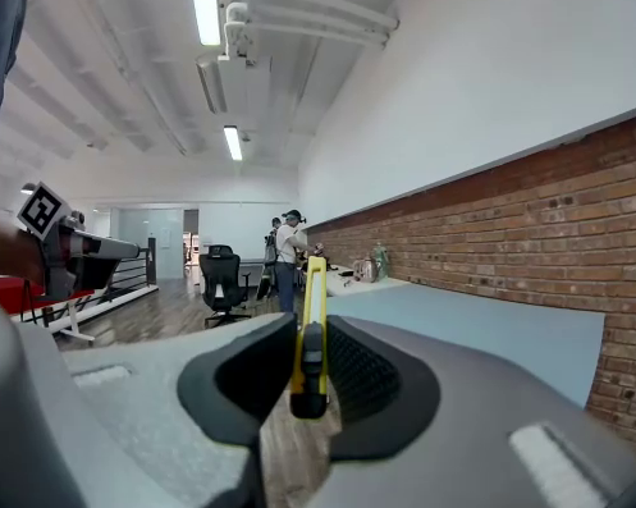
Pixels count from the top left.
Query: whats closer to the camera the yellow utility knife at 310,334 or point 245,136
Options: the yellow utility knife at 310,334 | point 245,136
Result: the yellow utility knife at 310,334
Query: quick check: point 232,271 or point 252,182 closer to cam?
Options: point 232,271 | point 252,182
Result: point 232,271
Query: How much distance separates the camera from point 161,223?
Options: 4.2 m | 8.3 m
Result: 4.2 m
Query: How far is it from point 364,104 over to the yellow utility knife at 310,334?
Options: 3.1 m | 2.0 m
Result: 2.0 m
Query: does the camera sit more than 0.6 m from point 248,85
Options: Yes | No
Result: Yes
